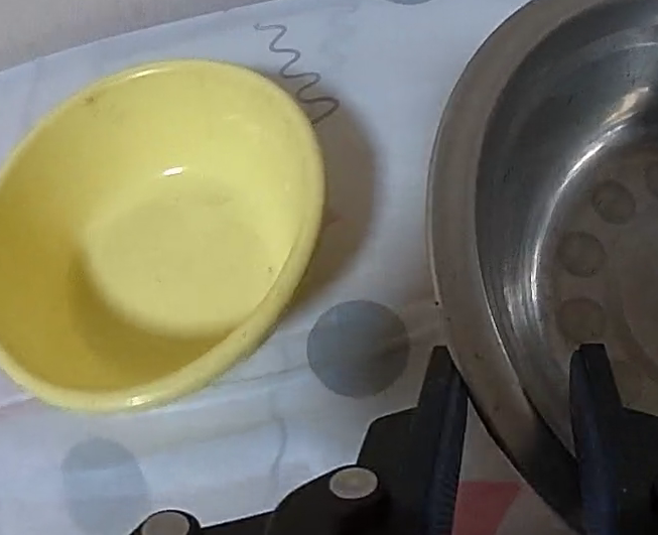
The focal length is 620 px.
1. Is pixel <604, 256> more remote from the camera than the yellow bowl at <146, 232>?
1. Yes
2. No
2
2. i need the depth for pixel <443, 462>
1. 6.7 inches
2. 1.8 inches
3. 3.5 inches
3
3. Find the depth of pixel <454, 420>.
1. 2.3 inches
2. 3.9 inches
3. 6.6 inches
4. 11.3 inches
2
4. Range to pixel <336, 331>?
1. 3.6 inches
2. 7.0 inches
3. 1.9 inches
4. 1.0 inches
2
5. What's the depth to pixel <34, 156>?
1. 11.6 inches
2. 4.3 inches
3. 7.1 inches
4. 19.1 inches
3
6. Pixel <28, 119> vs pixel <651, 291>, which is nearer the lens?
1. pixel <28, 119>
2. pixel <651, 291>
2
